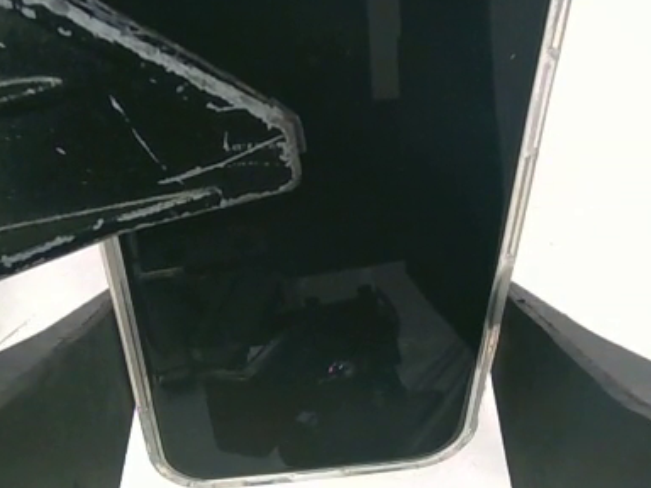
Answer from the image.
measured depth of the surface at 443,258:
0.121 metres
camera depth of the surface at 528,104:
0.108 metres
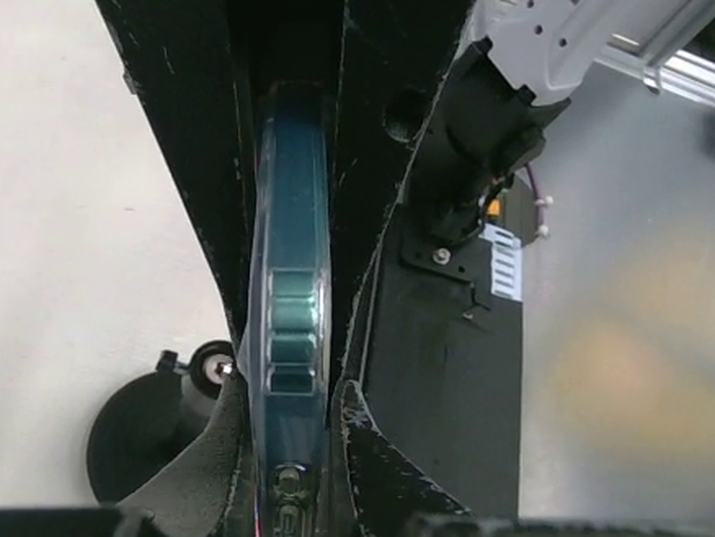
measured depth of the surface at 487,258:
0.573 metres
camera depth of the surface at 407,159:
0.119 metres
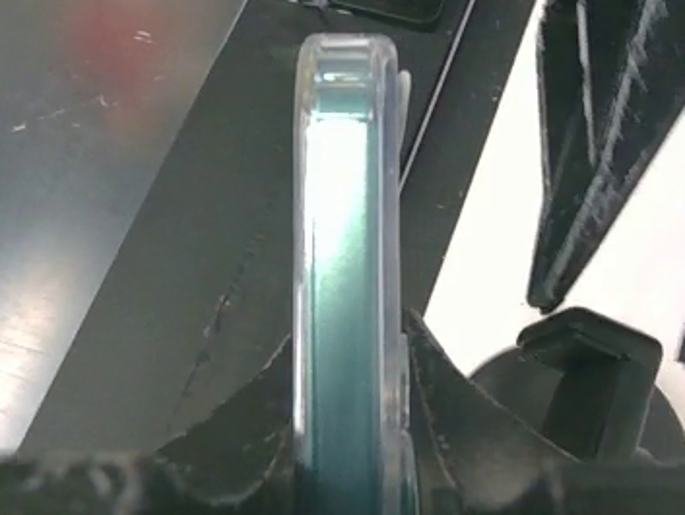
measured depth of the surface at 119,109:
0.442 metres
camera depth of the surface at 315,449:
0.078 metres
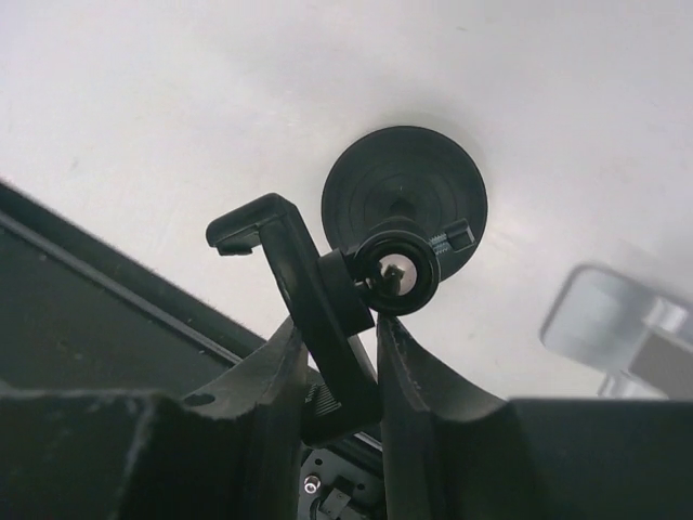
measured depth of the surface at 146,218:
0.325 metres
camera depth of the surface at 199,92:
0.298 metres
